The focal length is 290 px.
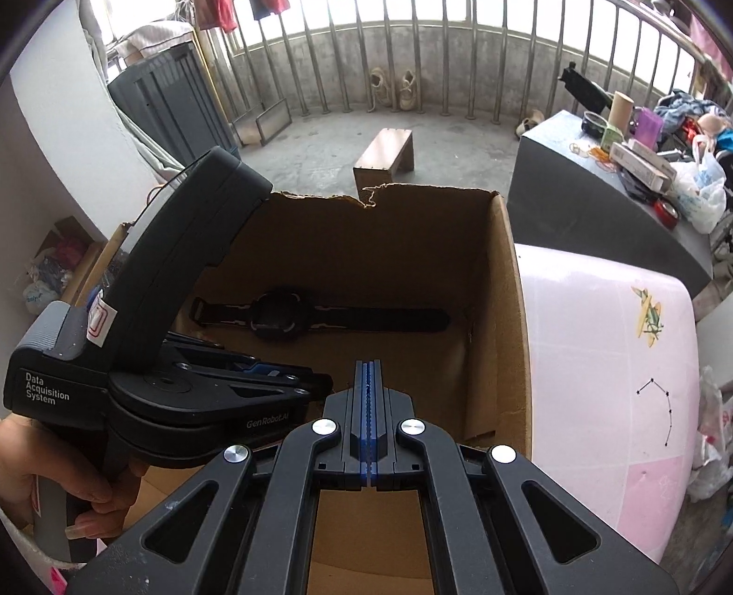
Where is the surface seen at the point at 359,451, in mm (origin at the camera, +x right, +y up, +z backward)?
(-2, -43, -72)

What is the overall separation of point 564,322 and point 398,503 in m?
0.19

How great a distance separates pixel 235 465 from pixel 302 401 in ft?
0.17

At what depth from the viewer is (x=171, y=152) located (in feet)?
2.71

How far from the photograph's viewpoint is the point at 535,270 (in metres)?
0.22

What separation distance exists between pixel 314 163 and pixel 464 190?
121.8cm

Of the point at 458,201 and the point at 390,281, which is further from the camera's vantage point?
the point at 390,281

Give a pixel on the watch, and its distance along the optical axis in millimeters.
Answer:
(276,316), 221 millimeters

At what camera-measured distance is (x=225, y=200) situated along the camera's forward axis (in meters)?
0.09

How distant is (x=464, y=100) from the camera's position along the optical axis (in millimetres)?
1255

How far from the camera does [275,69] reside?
1303 mm

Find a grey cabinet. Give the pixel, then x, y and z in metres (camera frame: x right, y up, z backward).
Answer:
(575,181), at (0.442, 0.249, -0.452)

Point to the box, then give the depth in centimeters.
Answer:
[505, 297], 11.6 centimeters

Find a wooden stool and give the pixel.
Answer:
[386, 155]

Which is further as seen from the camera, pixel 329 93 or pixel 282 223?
pixel 329 93

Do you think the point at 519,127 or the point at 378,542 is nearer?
the point at 378,542

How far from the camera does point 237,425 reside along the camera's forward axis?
3.21 inches

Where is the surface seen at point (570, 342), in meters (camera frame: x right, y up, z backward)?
(0.161, -0.035, -0.182)

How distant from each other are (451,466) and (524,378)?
0.05m

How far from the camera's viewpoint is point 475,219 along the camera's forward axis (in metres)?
0.14

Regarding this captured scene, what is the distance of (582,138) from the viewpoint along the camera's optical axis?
479 millimetres
